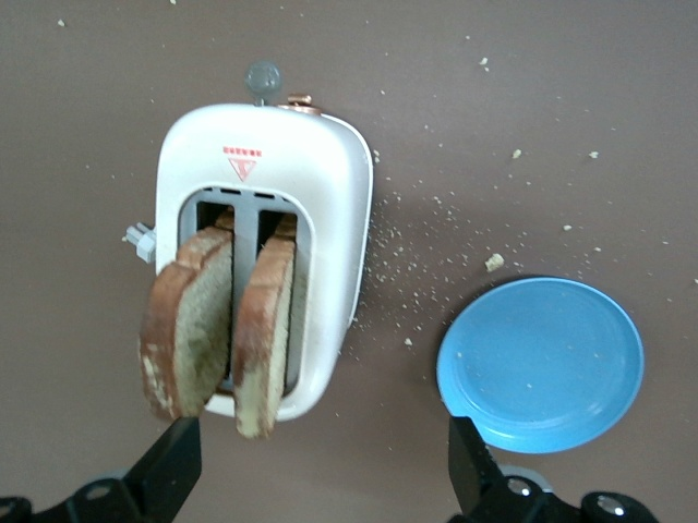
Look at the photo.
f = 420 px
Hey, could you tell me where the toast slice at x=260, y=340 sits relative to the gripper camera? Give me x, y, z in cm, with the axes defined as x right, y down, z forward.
(-4.6, 3.7, 20.8)
